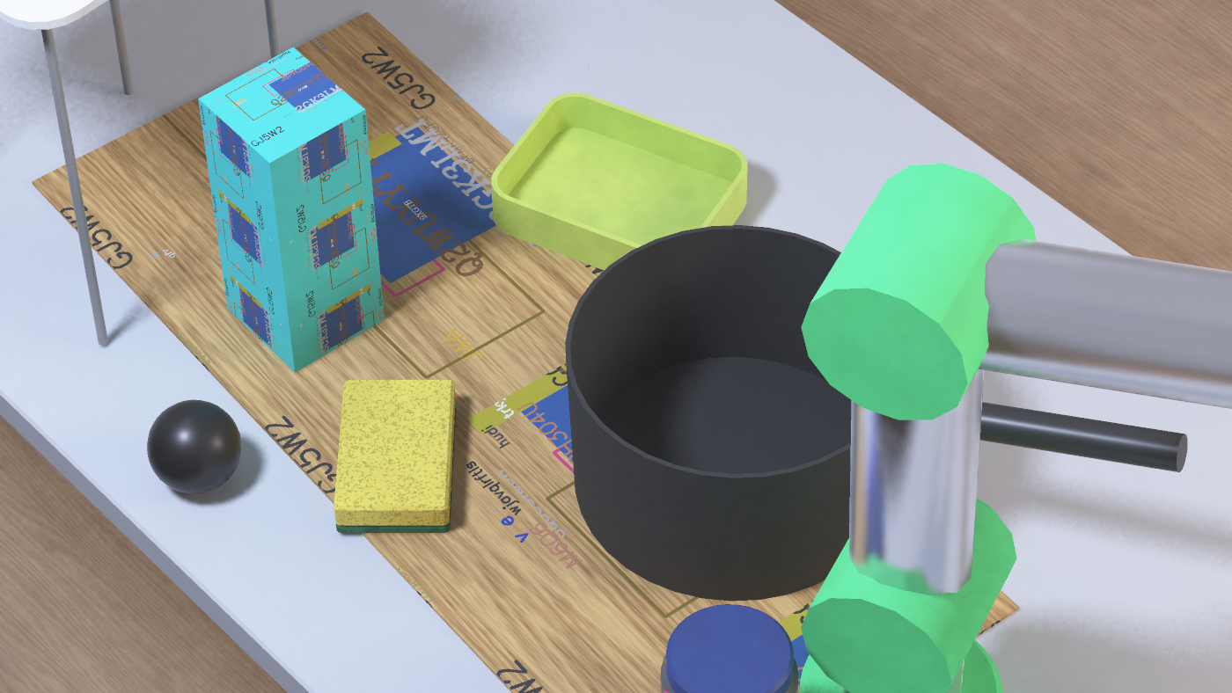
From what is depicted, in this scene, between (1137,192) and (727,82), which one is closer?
(727,82)

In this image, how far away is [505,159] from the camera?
7.183ft

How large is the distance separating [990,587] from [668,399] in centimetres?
33.0

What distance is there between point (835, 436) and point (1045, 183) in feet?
3.615

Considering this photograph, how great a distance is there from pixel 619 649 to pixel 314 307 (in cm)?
30.1

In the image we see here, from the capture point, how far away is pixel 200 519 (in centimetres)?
203.1

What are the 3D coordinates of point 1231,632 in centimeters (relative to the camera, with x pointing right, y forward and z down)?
(35.9, 196.5, 16.7)

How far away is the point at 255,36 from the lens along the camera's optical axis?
2.324 metres

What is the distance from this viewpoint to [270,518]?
2.031 meters

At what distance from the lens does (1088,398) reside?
2.089 meters

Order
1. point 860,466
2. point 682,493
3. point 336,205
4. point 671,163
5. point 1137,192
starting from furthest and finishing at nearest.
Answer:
point 1137,192 > point 671,163 > point 336,205 > point 682,493 > point 860,466

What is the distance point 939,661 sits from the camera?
178.1 cm

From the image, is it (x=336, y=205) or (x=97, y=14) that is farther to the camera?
(x=97, y=14)

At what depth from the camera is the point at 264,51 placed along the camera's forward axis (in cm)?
231.3

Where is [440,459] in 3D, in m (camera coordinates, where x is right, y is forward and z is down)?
(-0.105, 2.026, 0.068)

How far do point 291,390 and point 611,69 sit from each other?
35.6 centimetres

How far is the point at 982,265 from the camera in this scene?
163.0 cm
